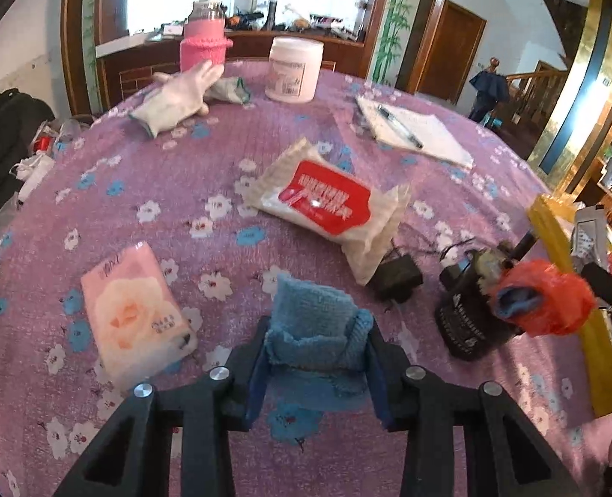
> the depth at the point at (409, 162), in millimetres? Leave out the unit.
302
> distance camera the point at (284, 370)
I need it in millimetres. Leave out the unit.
94
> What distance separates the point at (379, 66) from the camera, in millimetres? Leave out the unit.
1025
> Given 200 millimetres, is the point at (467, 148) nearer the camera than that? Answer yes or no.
No.
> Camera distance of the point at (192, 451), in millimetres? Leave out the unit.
44
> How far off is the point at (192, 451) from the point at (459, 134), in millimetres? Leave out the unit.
606
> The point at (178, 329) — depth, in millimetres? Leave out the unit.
114
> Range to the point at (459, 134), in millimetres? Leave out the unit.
448
